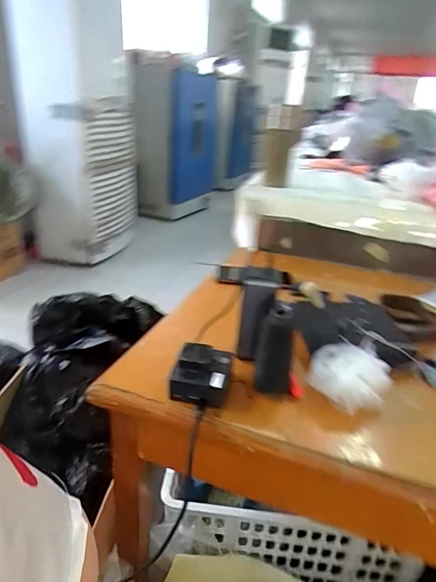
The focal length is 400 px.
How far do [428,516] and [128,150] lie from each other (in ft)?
7.12

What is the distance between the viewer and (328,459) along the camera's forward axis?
1.424 ft

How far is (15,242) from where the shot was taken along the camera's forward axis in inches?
80.23

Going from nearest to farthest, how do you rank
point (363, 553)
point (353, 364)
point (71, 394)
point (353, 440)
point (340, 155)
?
point (353, 440) → point (353, 364) → point (363, 553) → point (71, 394) → point (340, 155)

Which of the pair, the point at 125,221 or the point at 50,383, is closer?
the point at 50,383

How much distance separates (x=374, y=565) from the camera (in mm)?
738

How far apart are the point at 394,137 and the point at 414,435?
1272 mm

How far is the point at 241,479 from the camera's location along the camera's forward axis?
0.50m

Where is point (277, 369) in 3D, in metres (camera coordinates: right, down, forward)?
(0.078, 0.103, 0.527)

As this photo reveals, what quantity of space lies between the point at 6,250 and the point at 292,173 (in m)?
1.44

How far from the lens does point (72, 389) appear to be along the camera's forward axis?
1.00m

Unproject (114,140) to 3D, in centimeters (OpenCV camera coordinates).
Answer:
(-54.0, -78.7, 209.8)

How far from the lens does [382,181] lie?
125.0 centimetres

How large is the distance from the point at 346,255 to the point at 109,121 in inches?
60.93

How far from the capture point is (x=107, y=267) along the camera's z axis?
86.00 inches

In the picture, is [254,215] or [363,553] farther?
[254,215]

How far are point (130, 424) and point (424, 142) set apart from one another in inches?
57.89

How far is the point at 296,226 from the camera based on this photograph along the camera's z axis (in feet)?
3.26

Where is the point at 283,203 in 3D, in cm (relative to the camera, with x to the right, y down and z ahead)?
(16.1, -21.5, 98.8)

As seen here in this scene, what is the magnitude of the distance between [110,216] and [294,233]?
1.47 meters

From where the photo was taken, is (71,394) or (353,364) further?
(71,394)

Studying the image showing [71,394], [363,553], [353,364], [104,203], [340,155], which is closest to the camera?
[353,364]

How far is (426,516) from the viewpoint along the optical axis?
16.05 inches
